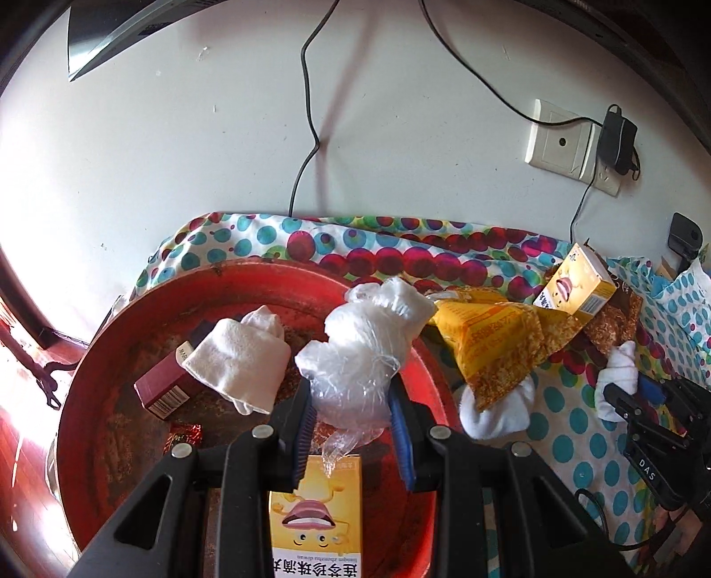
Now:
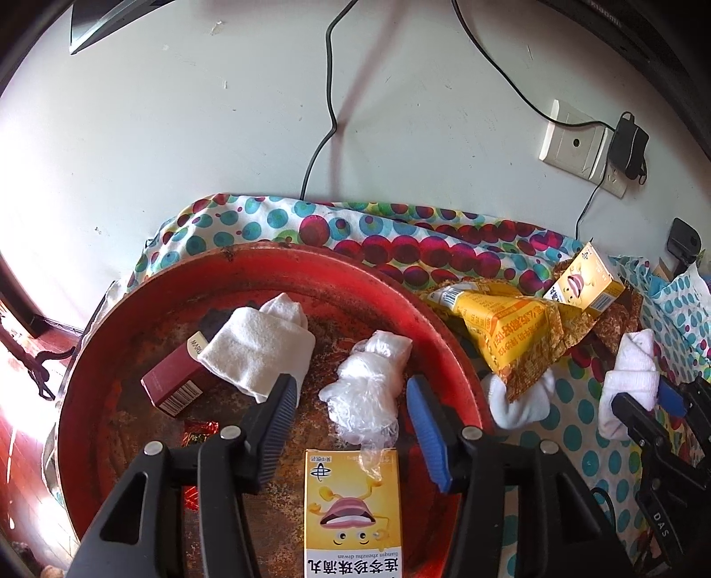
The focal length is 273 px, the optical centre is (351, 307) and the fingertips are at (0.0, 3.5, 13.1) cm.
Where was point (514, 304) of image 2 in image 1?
[488, 310]
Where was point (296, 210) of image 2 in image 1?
[283, 227]
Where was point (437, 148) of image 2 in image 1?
[419, 159]
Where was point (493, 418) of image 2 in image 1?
[463, 427]
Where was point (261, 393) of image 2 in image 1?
[237, 398]
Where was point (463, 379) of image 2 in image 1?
[432, 387]
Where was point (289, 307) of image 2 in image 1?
[266, 318]
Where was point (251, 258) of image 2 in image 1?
[238, 274]
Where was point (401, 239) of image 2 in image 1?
[385, 251]
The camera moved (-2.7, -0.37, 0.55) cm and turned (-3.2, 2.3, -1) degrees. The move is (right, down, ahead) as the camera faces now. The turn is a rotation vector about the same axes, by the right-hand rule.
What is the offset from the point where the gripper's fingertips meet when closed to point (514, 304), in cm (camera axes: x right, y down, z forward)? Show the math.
In image 1: (488, 310)
Lens distortion: too large to triangulate
Depth ≈ 16.0 cm
Right of the camera ≈ 11.0 cm
Down from the camera ≈ -0.2 cm
Offset = (right, down, depth) - fingertips = (11.0, -0.2, 16.0) - (0.0, 3.5, 13.1) = (11.0, -3.7, 2.9) cm
Between the fingers? no
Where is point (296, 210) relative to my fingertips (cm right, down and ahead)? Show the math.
In image 1: (283, 227)
Lens distortion: small
Corrected for the turn = (283, 227) rotated by (3.2, -2.3, 1) degrees = (271, 208)
Shift in x = 271 - 296 = -25 px
Pixels from centre = 271 - 351 = -80 px
Depth = (focal length · move right - pixels from centre · move ahead) / shift = (273 · (-2.7) - (-80) · 0.55) / (-25) = (-737.1 - (-44)) / (-25) = -693.1 / (-25) = 27.7 cm
Right of the camera ≈ -5.9 cm
Down from the camera ≈ -10.3 cm
Offset = (right, down, depth) - fingertips = (-5.9, -10.3, 27.7) - (0.0, 3.5, 13.1) = (-5.9, -13.8, 14.6) cm
Between the fingers? no
